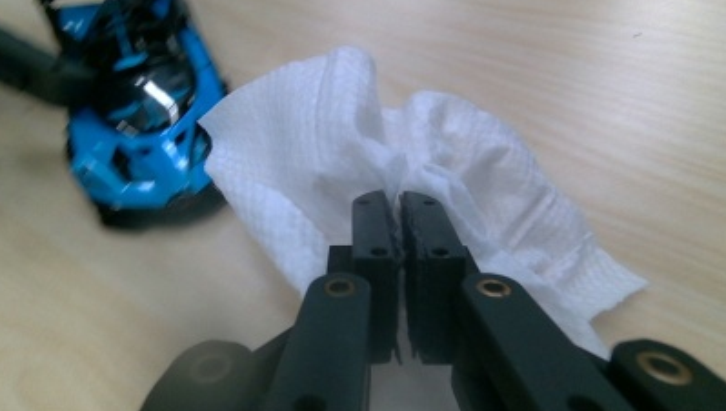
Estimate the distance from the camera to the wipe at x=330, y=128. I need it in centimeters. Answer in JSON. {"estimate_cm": 11.3}
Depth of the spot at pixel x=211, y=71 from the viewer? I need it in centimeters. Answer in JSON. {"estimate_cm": 17.1}
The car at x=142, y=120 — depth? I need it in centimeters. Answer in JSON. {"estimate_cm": 15.3}
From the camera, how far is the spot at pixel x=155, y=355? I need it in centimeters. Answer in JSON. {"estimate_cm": 13.3}
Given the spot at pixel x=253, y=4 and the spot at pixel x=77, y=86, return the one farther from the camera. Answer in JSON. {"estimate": "spot at pixel x=253, y=4"}
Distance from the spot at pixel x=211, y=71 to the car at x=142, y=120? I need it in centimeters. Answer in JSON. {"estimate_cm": 3.7}
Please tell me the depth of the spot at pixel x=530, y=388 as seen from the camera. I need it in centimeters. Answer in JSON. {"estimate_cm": 4.8}
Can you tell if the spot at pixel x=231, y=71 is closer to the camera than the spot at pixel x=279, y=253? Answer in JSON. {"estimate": false}
